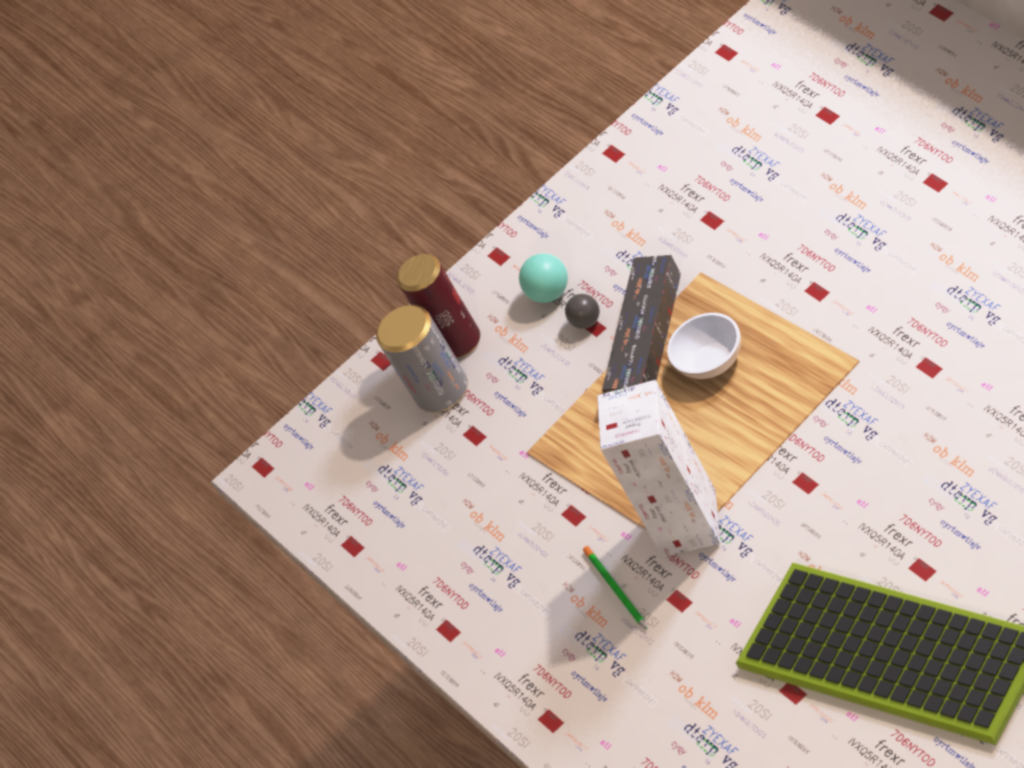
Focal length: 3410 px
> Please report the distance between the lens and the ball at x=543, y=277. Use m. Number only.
3.88
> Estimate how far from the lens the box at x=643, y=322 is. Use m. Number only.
3.79
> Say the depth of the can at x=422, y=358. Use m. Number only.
3.80
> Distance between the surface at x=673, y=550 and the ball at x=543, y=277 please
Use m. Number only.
0.42
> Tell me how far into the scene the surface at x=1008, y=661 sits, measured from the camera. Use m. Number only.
3.37
